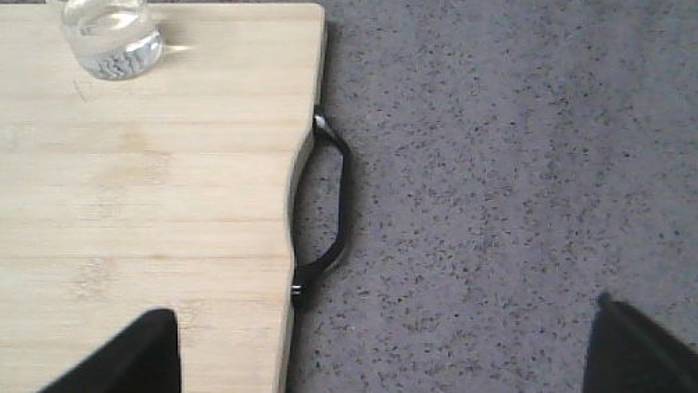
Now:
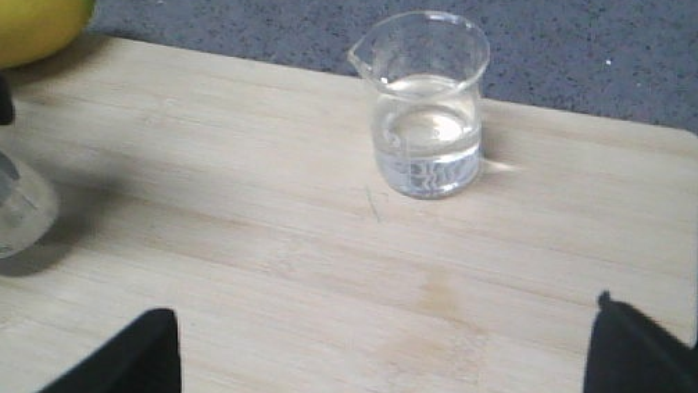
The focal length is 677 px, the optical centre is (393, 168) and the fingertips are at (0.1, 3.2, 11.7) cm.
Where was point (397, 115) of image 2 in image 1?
[86, 20]
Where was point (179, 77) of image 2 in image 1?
out of view
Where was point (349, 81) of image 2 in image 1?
[51, 6]
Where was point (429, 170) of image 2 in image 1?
[120, 58]
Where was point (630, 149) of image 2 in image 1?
[273, 21]
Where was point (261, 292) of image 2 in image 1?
out of view
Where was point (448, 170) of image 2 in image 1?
[136, 56]
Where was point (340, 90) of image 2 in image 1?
[46, 15]
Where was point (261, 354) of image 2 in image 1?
out of view
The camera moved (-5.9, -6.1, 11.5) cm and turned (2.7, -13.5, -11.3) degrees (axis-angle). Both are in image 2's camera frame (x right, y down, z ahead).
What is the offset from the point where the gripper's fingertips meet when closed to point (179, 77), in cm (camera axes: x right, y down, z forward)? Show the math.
Match in image 1: out of view, so can't triangulate
Depth by eye ≈ 34.3 cm
Right of the camera = (x − centre x) × depth ÷ focal length = (179 − 393) × 34.3 ÷ 677 = -10.8 cm
Down from the camera = (y − centre y) × depth ÷ focal length = (77 − 168) × 34.3 ÷ 677 = -4.6 cm
Offset = (right, down, depth) − fingertips = (-10.8, -4.6, 34.3) − (0.1, 3.2, 11.7) = (-10.9, -7.8, 22.6) cm
If I closed now, would that point be between the fingertips? no
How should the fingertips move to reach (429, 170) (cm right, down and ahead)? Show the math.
Match in image 1: (120, 58)
Lens distortion: small
With the camera's turn undone = (120, 58) rotated by (-2.7, 13.5, 11.3) degrees = (314, 63)
Parallax in x = 314 − 429 = -115 px
Pixels from centre = 314 − 393 = -79 px
Depth = (focal length × move right − pixels from centre × move ahead) ÷ parallax = (677 × (-5.9) − (-79) × 11.5) ÷ (-115) = (-3994.3 − (-908.5)) ÷ (-115) = -3085.8 ÷ (-115) = 26.8 cm
Right of the camera = (x − centre x) × depth ÷ focal length = (429 − 393) × 26.8 ÷ 677 = 1.4 cm
Down from the camera = (y − centre y) × depth ÷ focal length = (170 − 168) × 26.8 ÷ 677 = 0.1 cm
Offset = (right, down, depth) − fingertips = (1.4, 0.1, 26.8) − (0.1, 3.2, 11.7) = (1.3, -3.1, 15.1) cm
If I closed now, would that point be between the fingertips? no
